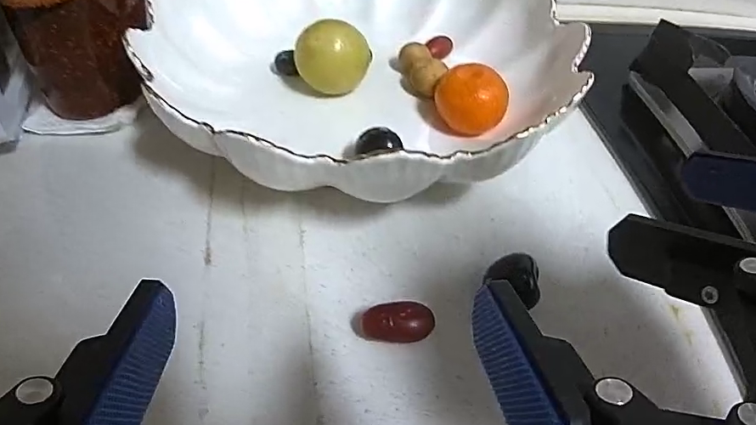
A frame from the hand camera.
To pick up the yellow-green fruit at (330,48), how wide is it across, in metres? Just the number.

0.049

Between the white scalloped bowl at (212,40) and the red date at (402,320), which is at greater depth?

white scalloped bowl

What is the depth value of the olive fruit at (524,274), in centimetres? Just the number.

22.1

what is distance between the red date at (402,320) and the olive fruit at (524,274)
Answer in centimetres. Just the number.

6.0

